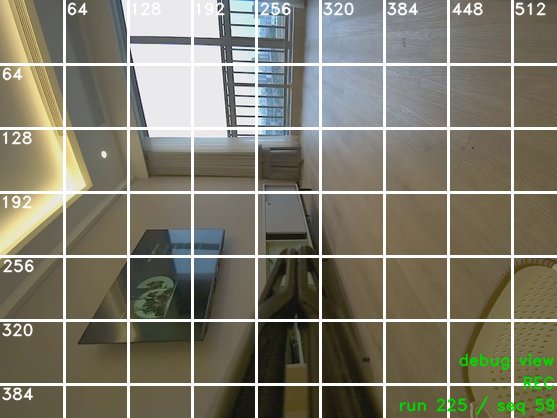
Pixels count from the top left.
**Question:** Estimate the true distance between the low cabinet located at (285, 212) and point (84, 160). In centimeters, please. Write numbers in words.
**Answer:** Two hundred sixty centimetres.

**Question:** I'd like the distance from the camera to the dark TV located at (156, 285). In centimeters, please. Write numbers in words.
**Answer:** Two hundred twenty-one centimetres.

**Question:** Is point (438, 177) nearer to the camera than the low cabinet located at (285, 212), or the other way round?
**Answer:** Point (438, 177).

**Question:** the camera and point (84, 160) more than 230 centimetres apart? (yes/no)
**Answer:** Yes.

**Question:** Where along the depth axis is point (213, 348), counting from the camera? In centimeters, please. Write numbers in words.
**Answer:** One hundred eighty-five centimetres.

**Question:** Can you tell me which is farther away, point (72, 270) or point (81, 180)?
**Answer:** Point (81, 180).

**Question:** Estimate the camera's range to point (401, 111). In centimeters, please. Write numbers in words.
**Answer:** One hundred two centimetres.

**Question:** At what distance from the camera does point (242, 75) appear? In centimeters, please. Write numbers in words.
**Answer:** Four hundred seven centimetres.

